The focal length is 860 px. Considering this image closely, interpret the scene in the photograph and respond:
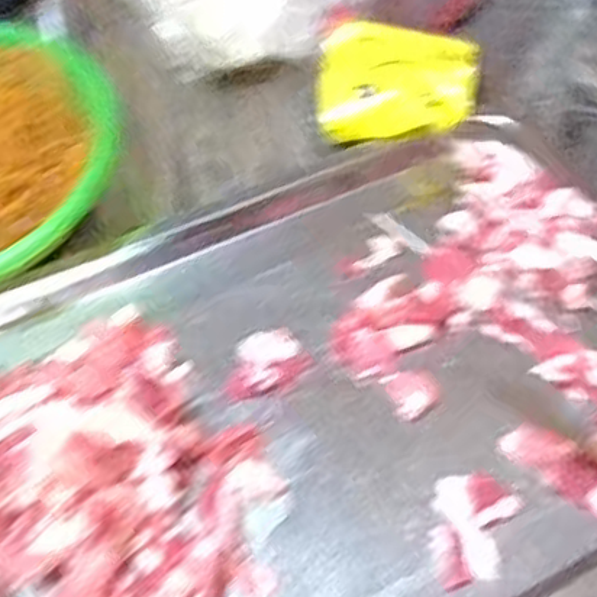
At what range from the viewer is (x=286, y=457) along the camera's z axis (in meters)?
0.446

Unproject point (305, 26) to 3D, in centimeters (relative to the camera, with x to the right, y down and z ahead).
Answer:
(0.5, -18.5, 57.2)

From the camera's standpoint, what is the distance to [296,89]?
24.08 inches

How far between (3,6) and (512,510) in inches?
19.86

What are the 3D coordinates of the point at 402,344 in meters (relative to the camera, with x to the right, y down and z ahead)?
(0.057, 0.024, 0.472)

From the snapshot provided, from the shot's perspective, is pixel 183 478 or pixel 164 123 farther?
pixel 164 123

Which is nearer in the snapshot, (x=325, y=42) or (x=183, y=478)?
(x=183, y=478)

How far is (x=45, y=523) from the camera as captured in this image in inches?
15.65

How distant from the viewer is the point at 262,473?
0.440 metres

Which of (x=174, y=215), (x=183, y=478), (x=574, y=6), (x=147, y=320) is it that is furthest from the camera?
(x=574, y=6)

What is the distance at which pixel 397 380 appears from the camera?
0.463 meters

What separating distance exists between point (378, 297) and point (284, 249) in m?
0.072

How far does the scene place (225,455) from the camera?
443 mm

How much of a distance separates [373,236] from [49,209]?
19.0 cm

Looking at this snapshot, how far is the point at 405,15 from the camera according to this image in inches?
23.38

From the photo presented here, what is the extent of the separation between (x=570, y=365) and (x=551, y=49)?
384 millimetres

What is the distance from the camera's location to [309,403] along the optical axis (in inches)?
18.16

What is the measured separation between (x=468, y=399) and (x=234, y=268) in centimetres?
15.6

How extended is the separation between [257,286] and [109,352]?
91mm

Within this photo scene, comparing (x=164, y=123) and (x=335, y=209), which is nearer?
(x=335, y=209)

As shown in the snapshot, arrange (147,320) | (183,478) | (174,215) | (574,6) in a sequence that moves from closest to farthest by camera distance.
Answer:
(183,478)
(147,320)
(174,215)
(574,6)

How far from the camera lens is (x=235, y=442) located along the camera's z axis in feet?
1.468

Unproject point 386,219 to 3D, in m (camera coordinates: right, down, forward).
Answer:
(0.054, -0.049, 0.526)
